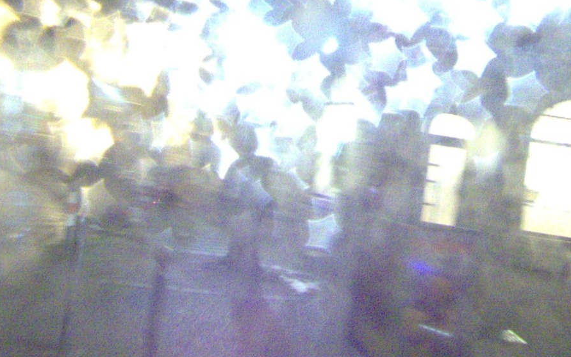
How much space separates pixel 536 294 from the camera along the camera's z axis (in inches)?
374

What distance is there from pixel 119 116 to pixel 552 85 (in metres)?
18.6

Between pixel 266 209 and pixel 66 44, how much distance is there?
24.7 metres

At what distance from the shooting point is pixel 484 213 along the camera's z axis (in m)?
12.3

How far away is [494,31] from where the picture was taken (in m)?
12.1

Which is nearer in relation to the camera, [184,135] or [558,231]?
[558,231]

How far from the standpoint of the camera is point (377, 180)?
12.5m

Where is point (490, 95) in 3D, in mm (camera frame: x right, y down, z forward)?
(4037, -1560, 12144)

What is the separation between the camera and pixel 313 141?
15.0 meters

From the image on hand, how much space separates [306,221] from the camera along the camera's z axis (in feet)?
47.8

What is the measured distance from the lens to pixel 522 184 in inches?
482

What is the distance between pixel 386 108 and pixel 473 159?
78.5 inches

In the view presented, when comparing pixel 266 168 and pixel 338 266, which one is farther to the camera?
pixel 338 266

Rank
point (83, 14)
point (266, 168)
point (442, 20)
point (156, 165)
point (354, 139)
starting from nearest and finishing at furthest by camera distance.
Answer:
point (442, 20)
point (266, 168)
point (156, 165)
point (354, 139)
point (83, 14)

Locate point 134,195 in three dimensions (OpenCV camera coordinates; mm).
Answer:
(-2276, 236, 9772)

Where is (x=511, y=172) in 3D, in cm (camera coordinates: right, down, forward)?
(444, -11, 1219)

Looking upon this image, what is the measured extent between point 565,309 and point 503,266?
3483 millimetres

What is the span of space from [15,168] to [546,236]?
15453mm

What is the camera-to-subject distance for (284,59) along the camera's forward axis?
7.40 m

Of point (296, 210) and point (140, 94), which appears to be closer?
point (296, 210)

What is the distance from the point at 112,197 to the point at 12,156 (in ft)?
40.1

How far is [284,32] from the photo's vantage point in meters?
7.46

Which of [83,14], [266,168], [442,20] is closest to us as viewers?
[442,20]
